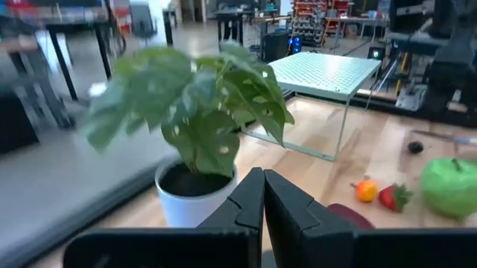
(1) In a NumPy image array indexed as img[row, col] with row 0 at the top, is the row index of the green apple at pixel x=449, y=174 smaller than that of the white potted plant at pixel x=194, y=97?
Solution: no
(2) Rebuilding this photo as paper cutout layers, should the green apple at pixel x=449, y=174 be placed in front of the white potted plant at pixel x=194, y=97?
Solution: no
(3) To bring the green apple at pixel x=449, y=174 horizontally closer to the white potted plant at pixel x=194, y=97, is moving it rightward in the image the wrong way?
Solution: yes
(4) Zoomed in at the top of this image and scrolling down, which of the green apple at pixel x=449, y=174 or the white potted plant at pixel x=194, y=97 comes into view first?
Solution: the white potted plant
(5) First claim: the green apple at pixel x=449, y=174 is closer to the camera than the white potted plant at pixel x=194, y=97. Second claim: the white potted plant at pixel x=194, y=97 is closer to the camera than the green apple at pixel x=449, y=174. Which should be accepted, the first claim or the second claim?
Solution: the second claim
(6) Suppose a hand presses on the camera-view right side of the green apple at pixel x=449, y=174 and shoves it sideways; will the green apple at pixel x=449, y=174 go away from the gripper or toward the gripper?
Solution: toward the gripper
